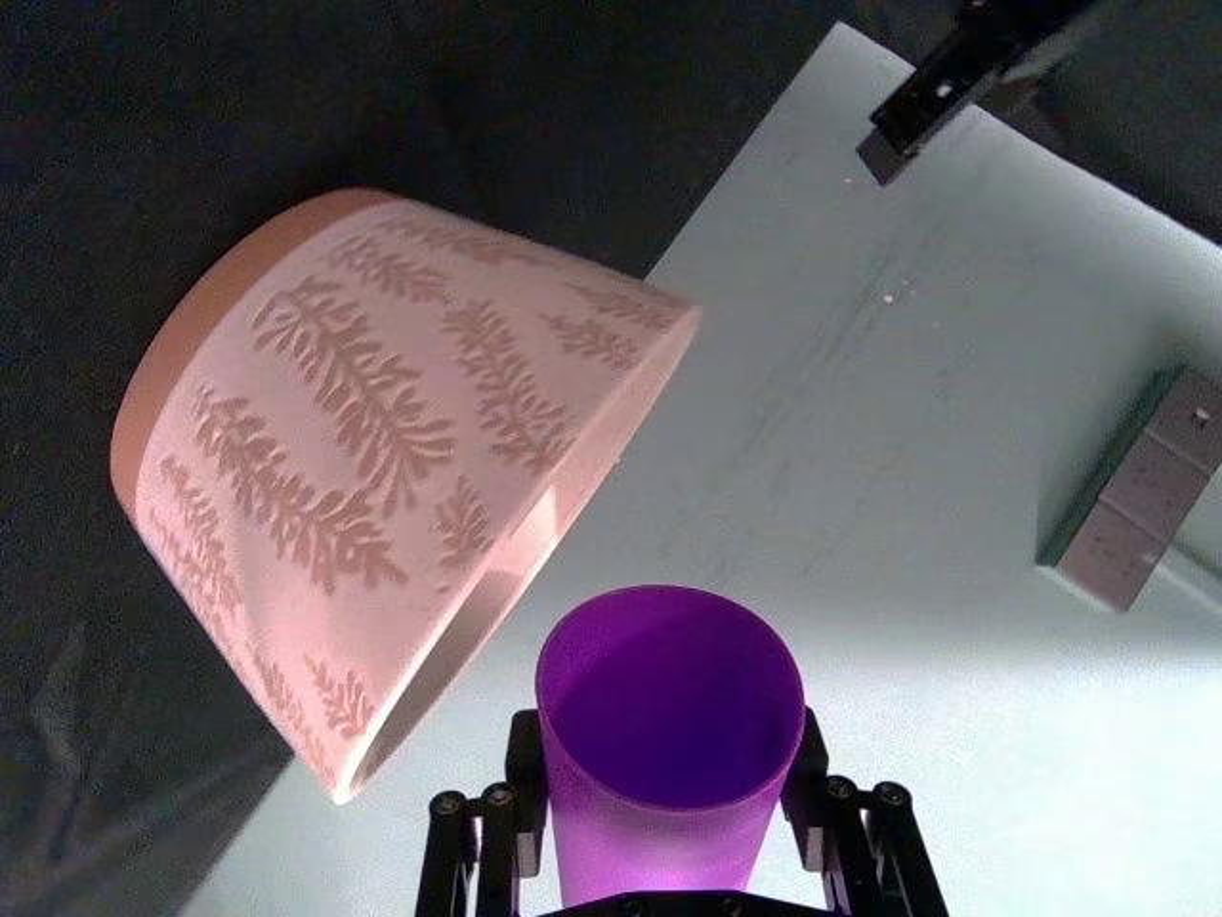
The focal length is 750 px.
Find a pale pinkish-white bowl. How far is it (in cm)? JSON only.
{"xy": [375, 415], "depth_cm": 11.9}
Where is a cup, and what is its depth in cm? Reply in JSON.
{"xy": [673, 705], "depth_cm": 16.6}
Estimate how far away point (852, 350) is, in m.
0.819
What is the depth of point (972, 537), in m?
0.800
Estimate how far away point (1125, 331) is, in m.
0.818
